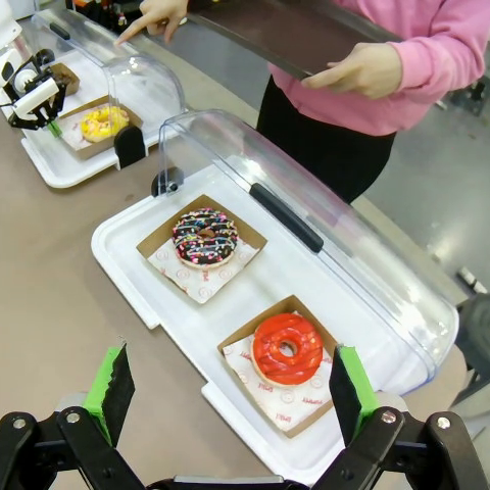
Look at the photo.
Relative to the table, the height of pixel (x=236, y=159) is 19.4 cm.
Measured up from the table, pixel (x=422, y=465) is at 37.3 cm.
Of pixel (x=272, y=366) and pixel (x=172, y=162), pixel (x=272, y=366) is lower.
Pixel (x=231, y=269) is 2.7 cm above the table.
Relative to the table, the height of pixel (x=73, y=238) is 0.0 cm.
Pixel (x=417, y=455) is 37.5 cm above the table.
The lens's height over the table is 46.7 cm.
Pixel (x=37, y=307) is 0.0 cm above the table.
